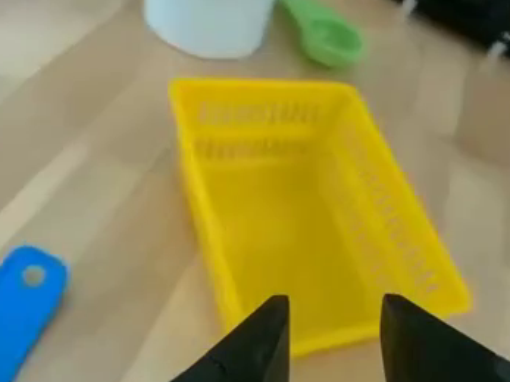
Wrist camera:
Guess how far the green cup is from the lens. Report lengths in m. Digits only. 0.397
In the wrist camera's image, what's the vertical gap between the green cup and the gripper's pointing direction (m)? Digits only. Count down as positive. -0.074
